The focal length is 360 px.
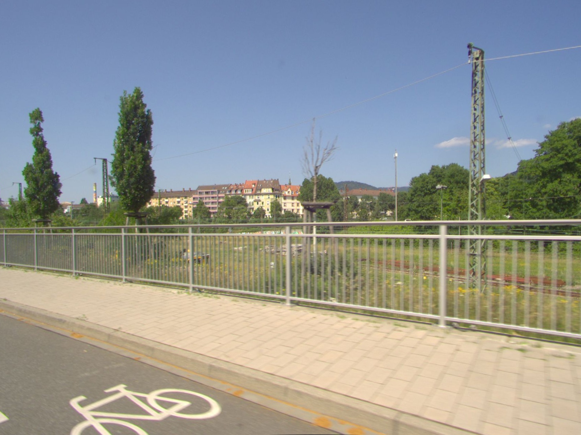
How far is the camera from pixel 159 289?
7.60 m

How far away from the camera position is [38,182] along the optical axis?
51.8 ft

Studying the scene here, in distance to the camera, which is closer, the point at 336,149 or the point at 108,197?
the point at 336,149

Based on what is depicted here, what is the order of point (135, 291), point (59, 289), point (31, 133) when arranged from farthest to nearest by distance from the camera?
point (31, 133)
point (59, 289)
point (135, 291)

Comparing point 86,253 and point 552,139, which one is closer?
point 86,253

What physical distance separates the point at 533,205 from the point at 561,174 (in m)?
7.52

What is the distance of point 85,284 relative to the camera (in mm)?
8611

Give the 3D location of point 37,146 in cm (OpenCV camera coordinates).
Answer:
(-1068, -289, 1593)

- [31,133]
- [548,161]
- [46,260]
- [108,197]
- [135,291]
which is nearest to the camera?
[135,291]

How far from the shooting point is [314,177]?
7747 mm

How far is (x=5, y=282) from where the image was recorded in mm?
9309

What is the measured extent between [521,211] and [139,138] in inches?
3070

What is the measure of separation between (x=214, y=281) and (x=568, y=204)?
79164 millimetres

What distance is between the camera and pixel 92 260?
31.6ft

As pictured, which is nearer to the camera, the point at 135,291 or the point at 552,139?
the point at 135,291

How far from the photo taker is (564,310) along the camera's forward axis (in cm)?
2901

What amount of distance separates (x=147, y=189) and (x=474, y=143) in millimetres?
15112

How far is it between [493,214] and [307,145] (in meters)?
80.3

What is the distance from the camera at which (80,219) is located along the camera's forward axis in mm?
28410

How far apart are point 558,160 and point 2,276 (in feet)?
264

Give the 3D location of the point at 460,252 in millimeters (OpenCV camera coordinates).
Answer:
(2094, 414, 4259)

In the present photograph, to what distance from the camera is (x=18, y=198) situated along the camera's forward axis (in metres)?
39.9

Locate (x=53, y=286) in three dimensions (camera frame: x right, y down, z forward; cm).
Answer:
(-534, 151, 841)
